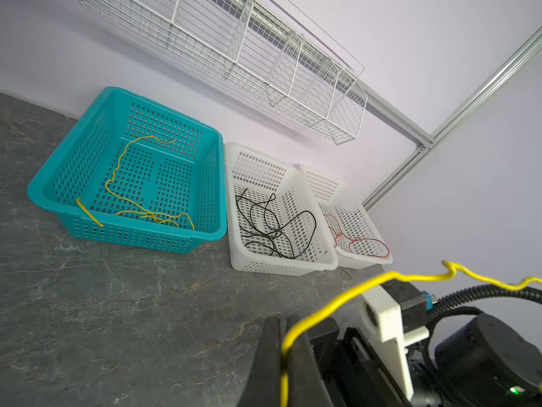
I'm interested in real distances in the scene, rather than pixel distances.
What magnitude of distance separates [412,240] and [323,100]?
0.58 metres

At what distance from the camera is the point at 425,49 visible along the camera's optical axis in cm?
60.3

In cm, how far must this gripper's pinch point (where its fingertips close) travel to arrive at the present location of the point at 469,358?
21.6

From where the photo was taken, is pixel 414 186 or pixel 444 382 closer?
pixel 444 382

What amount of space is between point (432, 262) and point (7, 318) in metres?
1.00

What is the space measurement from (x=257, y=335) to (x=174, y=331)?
0.15m

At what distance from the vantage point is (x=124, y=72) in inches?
20.81

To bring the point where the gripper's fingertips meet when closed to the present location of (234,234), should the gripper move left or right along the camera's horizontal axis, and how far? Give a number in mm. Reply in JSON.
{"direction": "left", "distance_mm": 68}

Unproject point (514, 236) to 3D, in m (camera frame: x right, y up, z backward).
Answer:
(0.675, -0.084, -0.610)

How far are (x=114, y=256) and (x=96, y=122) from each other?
0.24 meters

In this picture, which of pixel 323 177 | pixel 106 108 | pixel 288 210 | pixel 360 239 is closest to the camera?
pixel 106 108

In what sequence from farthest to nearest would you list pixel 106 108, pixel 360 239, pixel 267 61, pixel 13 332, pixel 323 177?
pixel 323 177 → pixel 360 239 → pixel 267 61 → pixel 106 108 → pixel 13 332

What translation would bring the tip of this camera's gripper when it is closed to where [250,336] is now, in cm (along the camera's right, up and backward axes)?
(-3.9, -18.0, -33.2)

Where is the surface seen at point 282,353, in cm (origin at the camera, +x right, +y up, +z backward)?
(0.4, -4.5, -7.3)

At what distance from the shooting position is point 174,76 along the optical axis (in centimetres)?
55.4

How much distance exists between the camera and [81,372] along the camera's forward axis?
293 mm

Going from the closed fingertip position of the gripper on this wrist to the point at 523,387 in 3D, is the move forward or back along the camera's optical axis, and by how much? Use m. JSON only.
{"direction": "forward", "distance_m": 0.075}

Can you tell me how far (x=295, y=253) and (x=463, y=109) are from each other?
2.405 ft

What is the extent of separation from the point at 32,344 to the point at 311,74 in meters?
0.70

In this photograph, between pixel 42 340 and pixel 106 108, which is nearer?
pixel 42 340

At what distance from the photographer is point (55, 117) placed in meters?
0.51

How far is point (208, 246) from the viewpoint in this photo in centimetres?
50.6

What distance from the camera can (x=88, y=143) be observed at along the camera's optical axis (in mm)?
426

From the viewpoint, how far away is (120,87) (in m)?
0.55

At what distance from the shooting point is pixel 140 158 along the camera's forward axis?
0.56 m

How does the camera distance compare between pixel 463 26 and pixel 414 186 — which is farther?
pixel 414 186

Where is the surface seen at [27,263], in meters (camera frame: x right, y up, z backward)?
(-0.340, -0.077, -0.333)
